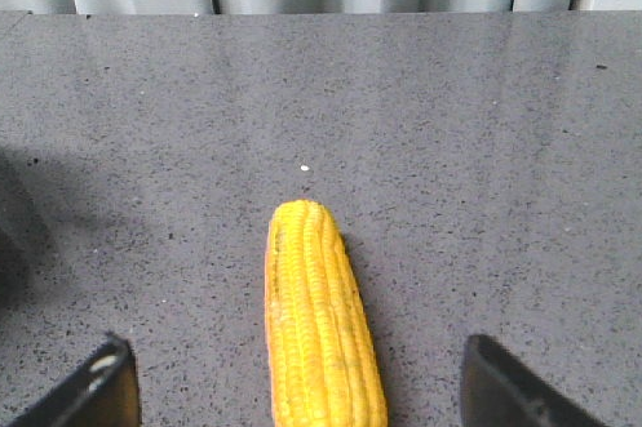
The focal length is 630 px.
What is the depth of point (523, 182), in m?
0.429
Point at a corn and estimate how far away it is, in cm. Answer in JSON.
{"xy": [328, 399], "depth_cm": 26.3}
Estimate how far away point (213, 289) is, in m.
0.376
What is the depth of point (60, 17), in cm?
67.5
